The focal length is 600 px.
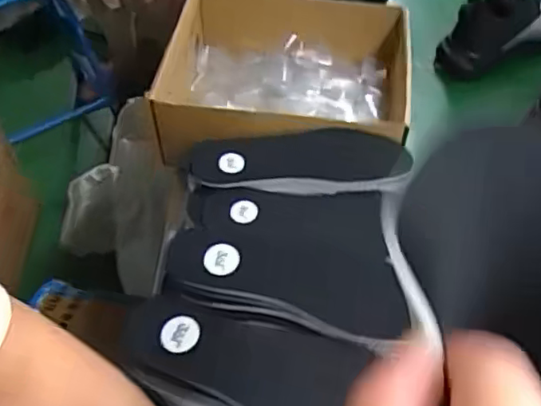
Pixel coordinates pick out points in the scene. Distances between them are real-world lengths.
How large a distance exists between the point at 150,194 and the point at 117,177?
72 mm

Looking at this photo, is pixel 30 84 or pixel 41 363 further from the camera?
pixel 30 84

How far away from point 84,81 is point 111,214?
0.659m

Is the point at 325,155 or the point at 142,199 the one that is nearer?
the point at 325,155

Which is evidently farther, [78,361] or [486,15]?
[486,15]

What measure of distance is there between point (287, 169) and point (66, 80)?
136.0cm

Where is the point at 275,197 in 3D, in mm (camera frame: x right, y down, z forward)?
(5, -5, 539)

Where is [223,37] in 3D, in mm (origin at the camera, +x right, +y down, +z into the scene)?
(-63, -223, 798)

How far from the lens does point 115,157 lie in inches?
45.48

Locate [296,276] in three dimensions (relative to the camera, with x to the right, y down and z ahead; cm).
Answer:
(2.0, 5.7, 47.0)

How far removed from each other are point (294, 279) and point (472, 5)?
0.491 metres

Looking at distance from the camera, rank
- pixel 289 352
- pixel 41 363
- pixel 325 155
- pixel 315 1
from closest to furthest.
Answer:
pixel 41 363
pixel 289 352
pixel 325 155
pixel 315 1

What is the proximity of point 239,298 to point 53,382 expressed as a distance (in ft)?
0.548

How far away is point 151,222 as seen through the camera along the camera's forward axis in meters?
1.143

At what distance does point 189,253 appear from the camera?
0.490m

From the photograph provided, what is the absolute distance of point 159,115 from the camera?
1.977 ft

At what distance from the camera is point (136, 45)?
1.659 m

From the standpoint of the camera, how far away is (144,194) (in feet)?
3.729

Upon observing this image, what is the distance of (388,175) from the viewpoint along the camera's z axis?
0.538 m

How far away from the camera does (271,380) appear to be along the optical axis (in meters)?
0.500

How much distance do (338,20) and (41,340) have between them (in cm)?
52.5

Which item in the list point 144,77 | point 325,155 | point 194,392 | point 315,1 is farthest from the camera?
point 144,77

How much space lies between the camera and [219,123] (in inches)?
22.71
